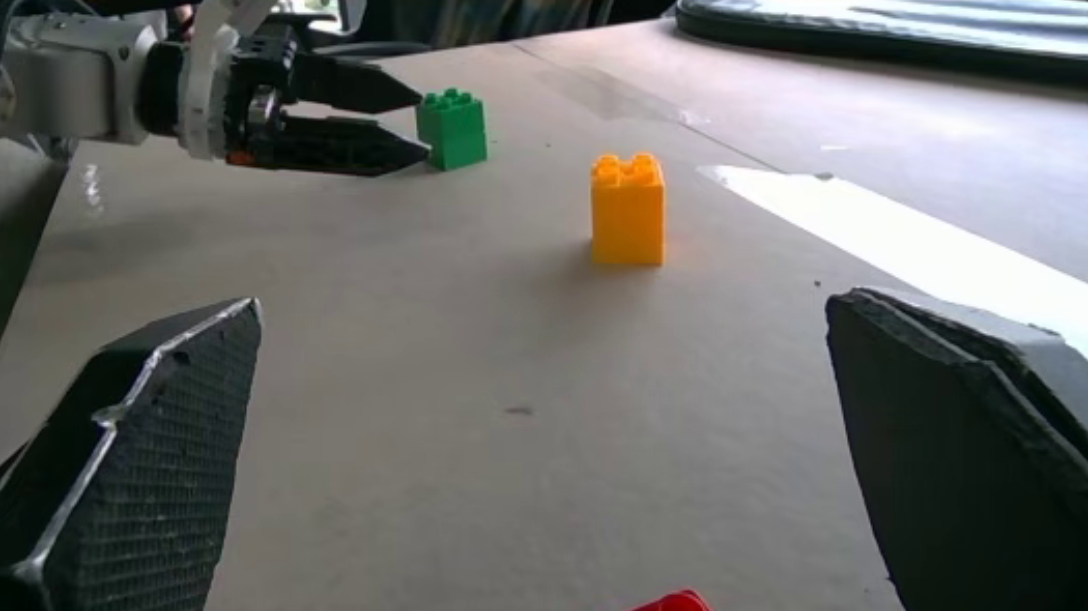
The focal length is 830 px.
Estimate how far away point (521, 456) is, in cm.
25.0
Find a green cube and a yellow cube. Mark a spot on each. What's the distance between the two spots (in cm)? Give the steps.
Green cube: pixel (450, 117), depth ≈ 47.1 cm
Yellow cube: pixel (624, 189), depth ≈ 34.3 cm
Offset in the image plane ≈ 9.0 cm
Depth offset = 47.1 − 34.3 = 12.8 cm
Total distance = √(offset in the image plane² + depth offset²) = √(9.0² + 12.8²) = 15.6 cm
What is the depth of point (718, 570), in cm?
20.4
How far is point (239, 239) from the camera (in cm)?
41.9
